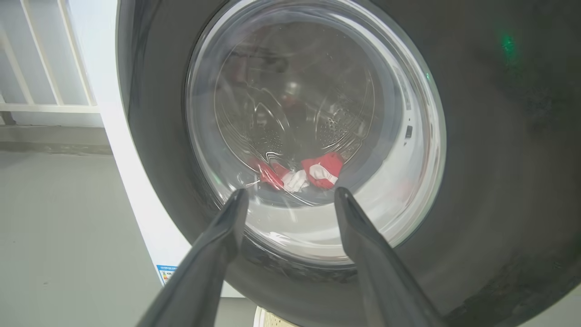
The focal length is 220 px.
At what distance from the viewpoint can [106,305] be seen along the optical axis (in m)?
0.517

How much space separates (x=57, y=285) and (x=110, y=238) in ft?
0.575

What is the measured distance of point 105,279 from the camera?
0.578 m

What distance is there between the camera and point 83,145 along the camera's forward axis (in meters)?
1.178

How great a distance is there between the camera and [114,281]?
574mm

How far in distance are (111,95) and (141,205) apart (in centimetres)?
19.7

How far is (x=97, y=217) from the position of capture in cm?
78.4

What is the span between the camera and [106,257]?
640 mm

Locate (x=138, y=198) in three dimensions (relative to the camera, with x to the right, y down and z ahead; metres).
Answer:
(-0.269, 0.069, 0.385)

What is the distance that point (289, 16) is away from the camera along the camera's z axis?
0.933 feet

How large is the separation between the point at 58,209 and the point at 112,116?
0.857 meters

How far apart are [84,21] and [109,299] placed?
62.6 cm

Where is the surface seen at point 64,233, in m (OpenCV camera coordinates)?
(-0.770, 0.250, 0.711)

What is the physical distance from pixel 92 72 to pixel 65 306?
603 millimetres

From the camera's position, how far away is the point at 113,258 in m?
0.637

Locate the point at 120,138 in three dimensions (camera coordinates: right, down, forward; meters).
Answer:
(-0.262, -0.033, 0.331)

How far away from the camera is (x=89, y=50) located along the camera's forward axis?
0.278m
